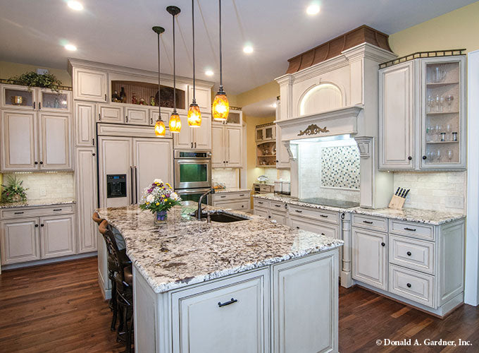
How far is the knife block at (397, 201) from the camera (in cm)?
329.5
